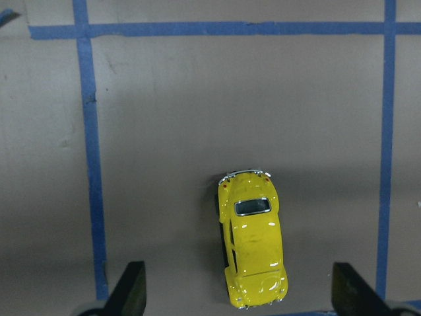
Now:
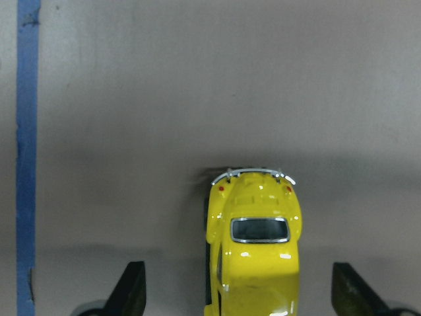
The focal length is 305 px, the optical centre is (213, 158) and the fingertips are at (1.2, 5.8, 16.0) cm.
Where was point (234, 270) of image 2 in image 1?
[240, 234]
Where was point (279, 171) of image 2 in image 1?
[259, 170]
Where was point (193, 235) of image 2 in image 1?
[210, 222]
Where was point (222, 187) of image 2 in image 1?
[225, 185]
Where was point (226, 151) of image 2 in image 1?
[224, 162]
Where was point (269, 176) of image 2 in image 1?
[253, 174]
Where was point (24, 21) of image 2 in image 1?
[86, 101]
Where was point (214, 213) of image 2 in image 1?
[223, 202]
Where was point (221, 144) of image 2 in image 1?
[220, 158]
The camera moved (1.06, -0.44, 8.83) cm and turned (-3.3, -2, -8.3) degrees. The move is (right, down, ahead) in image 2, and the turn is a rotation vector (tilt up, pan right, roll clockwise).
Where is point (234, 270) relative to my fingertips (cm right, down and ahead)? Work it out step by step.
In image 1: (240, 234)
Lens distortion: small
Corrected for the turn = (240, 234) rotated by (3.3, 2, 8.3) degrees = (240, 220)
Disparity in y = 220 - 270 = -50 px
Pixels from centre = 220 - 158 = 62 px
Depth = (focal length * move down - pixels from centre * move ahead) / disparity = (305 * (-0.44) - 62 * 8.83) / (-50) = (-134.2 - 547.46) / (-50) = -681.66 / (-50) = 13.6 cm
Right of the camera = (x - centre x) * depth / focal length = (234 - 213) * 13.6 / 305 = 0.9 cm
Down from the camera = (y - centre y) * depth / focal length = (270 - 158) * 13.6 / 305 = 5.0 cm
From the fingertips = (right, down, depth) - fingertips = (0.9, 5.0, 13.6) - (1.2, 5.8, 16.0) = (-0.3, -0.8, -2.4) cm
Between the fingers? maybe
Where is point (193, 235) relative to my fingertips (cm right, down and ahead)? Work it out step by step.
In image 1: (210, 222)
Lens distortion: small
Corrected for the turn = (210, 222) rotated by (3.3, 2, 8.3) degrees = (213, 204)
Disparity in y = 204 - 235 = -31 px
Pixels from centre = 204 - 158 = 46 px
Depth = (focal length * move down - pixels from centre * move ahead) / disparity = (305 * (-0.44) - 46 * 8.83) / (-31) = (-134.2 - 406.18) / (-31) = -540.38 / (-31) = 17.4 cm
Right of the camera = (x - centre x) * depth / focal length = (193 - 213) * 17.4 / 305 = -1.1 cm
Down from the camera = (y - centre y) * depth / focal length = (235 - 158) * 17.4 / 305 = 4.4 cm
From the fingertips = (right, down, depth) - fingertips = (-1.1, 4.4, 17.4) - (1.2, 5.8, 16.0) = (-2.3, -1.4, 1.4) cm
Between the fingers? maybe
